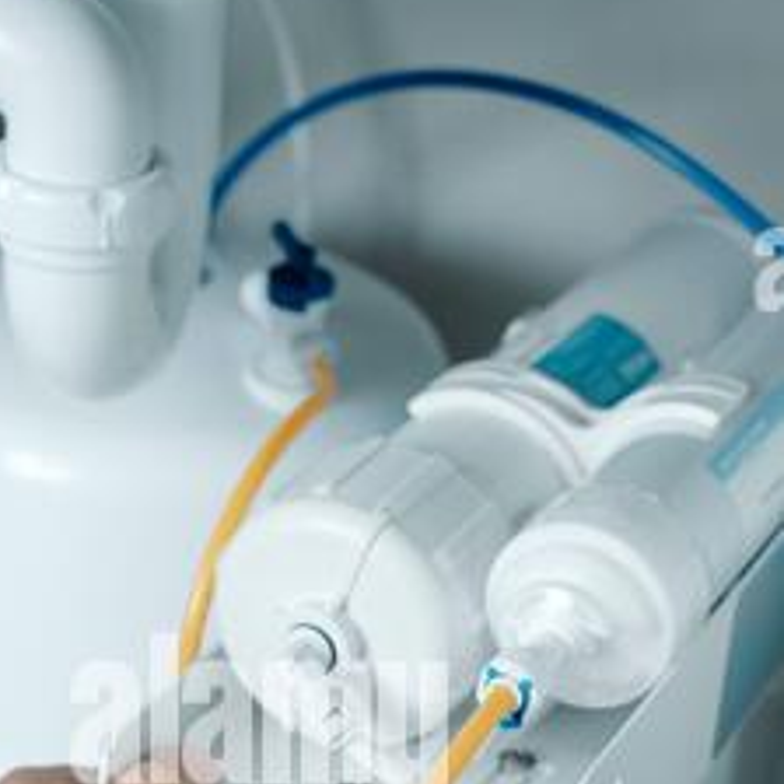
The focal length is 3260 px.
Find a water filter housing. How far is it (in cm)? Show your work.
Position in the image: (470, 484)
Edge pixels: (260, 694), (736, 232)
Apparent span = √((736 - 260)² + (694 - 232)²) = 663 px
Physical span ≈ 20.1 cm
Depth = focal length · physical span / apparent span = 3260 · 20.1 / 663 = 98.8 cm
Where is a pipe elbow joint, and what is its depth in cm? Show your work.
Position in the image: (85, 274)
Edge pixels: (5, 145), (127, 386)
Apparent span = √((127 - 5)² + (386 - 145)²) = 270 px
Physical span ≈ 8.8 cm
Depth = focal length · physical span / apparent span = 3260 · 8.8 / 270 = 106.3 cm
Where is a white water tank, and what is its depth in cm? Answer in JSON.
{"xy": [36, 526], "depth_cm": 118.2}
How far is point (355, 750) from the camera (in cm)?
99.2
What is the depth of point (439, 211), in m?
1.396
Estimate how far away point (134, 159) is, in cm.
104.1
